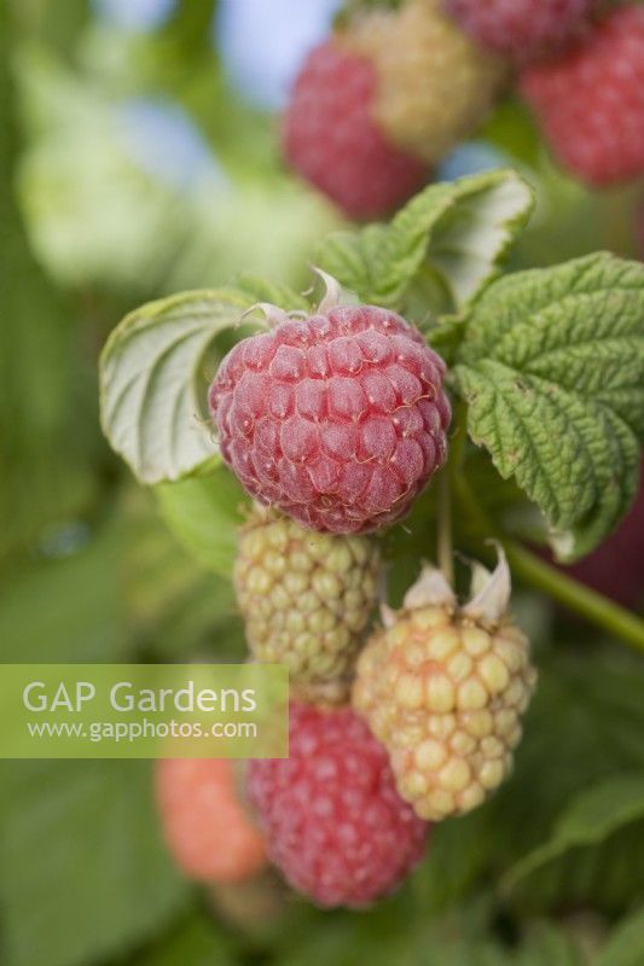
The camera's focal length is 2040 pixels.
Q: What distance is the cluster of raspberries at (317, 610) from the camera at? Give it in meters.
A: 0.177 m
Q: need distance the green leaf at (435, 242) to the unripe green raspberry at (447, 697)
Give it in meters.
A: 0.045 m
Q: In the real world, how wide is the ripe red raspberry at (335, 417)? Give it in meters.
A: 0.019 m
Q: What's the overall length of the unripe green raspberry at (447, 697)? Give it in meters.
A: 0.022 m
